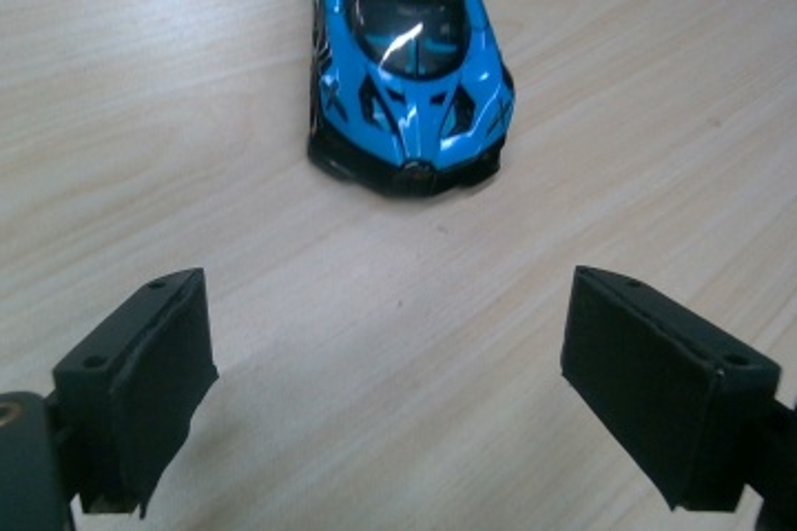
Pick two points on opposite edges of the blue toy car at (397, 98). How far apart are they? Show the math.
Actual size ~ 6.7 cm
Edges: (311, 98), (512, 98)
Apparent size = 512 - 311 = 201 px
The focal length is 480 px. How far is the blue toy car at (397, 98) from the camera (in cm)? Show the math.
Depth = focal length * actual size / apparent size = 480 * 6.7 / 201 = 16.0 cm
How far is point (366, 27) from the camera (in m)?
0.162
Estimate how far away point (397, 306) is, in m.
0.145
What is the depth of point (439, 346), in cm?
14.1
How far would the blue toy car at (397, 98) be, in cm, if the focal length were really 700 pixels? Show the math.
Depth = focal length * actual size / apparent size = 700 * 6.7 / 201 = 23.3 cm
